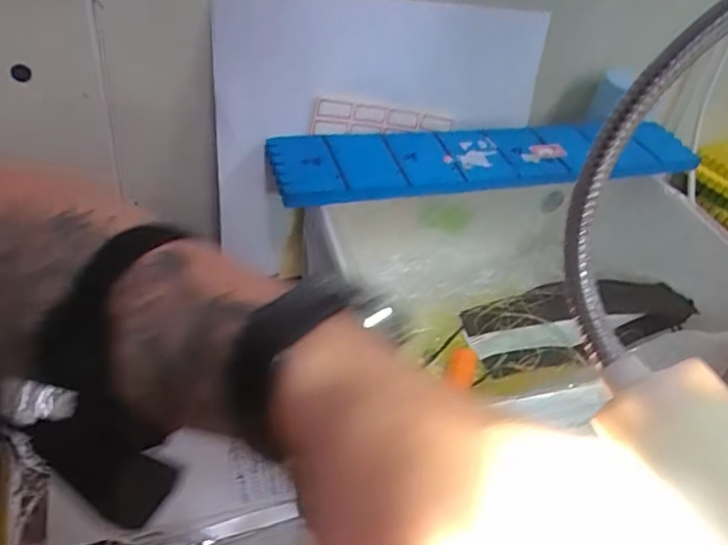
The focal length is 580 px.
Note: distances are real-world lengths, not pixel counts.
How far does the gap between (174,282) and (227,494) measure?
0.622 feet

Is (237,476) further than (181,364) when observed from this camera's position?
Yes

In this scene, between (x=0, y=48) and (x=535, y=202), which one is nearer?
(x=0, y=48)

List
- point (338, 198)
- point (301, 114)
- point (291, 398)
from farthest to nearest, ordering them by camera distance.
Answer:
point (301, 114) > point (338, 198) > point (291, 398)

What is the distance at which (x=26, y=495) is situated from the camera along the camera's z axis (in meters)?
0.339

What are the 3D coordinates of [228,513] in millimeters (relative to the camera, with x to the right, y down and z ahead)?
(-79, 140, 340)

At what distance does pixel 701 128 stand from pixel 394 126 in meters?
0.379

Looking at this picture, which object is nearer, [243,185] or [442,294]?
[243,185]

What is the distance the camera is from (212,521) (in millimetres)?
336

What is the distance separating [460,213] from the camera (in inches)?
18.97

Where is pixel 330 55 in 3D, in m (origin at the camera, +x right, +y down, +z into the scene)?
(-0.025, -0.159, 0.428)

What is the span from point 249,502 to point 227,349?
0.197 m

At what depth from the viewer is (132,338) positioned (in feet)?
0.688

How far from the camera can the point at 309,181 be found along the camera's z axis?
0.389m

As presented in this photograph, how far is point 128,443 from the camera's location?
9.88 inches

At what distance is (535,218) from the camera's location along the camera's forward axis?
0.526 m

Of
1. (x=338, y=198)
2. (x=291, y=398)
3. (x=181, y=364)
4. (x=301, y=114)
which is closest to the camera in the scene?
(x=291, y=398)

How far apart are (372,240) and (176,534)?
24.5 centimetres

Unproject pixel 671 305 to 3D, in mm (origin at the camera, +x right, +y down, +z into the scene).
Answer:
(229, 24, 434)

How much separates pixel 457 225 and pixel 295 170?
165 millimetres

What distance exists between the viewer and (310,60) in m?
0.418

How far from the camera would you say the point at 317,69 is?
1.434 feet

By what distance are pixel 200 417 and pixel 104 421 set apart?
5.7 centimetres
